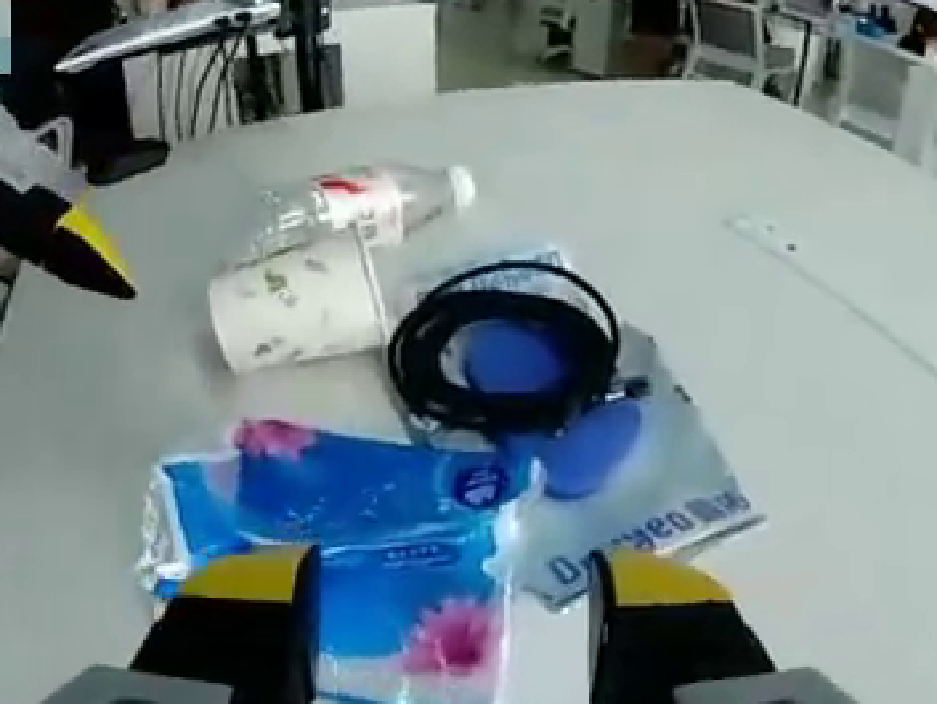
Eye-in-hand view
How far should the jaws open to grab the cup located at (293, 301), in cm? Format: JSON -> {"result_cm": 5.3}
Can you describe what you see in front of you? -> I see a pale table with a clear plastic bottle, a paper cup, a coiled black cable, a blue packet with pink flowers and a blue-and-white packet on it, with office chairs in the background.
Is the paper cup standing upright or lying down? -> The paper cup is lying on its side.
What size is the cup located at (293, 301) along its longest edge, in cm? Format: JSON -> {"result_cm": 8.1}
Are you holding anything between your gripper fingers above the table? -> No, my gripper fingers are apart and not holding anything.
